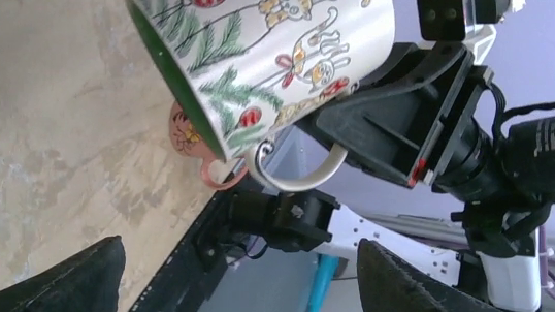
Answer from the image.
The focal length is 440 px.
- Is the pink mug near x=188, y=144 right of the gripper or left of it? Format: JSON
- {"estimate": "left"}
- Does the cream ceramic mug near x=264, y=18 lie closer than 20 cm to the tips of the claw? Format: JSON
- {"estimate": true}
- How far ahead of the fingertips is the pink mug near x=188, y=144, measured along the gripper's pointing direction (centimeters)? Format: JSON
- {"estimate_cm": 29.0}
